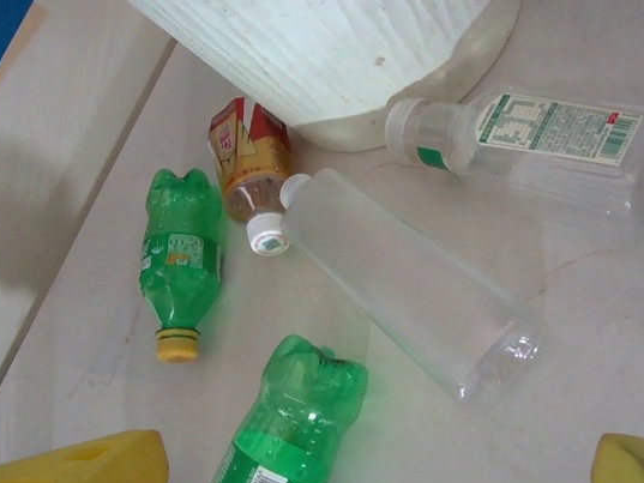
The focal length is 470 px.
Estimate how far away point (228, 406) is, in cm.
35.4
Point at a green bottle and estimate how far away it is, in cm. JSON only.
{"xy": [272, 474], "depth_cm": 24.8}
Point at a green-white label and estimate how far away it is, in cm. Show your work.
Position in the image: (515, 122)
Endpoints: (480, 117), (631, 140)
Size in the image = sqrt((631 - 480)^2 + (140 - 117)^2) = 153 px
Real size ≈ 7.5 cm
Depth = focal length * real size / size in the image = 470 * 7.5 / 153 = 23.0 cm
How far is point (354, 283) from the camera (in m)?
0.261
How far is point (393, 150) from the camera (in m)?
0.303
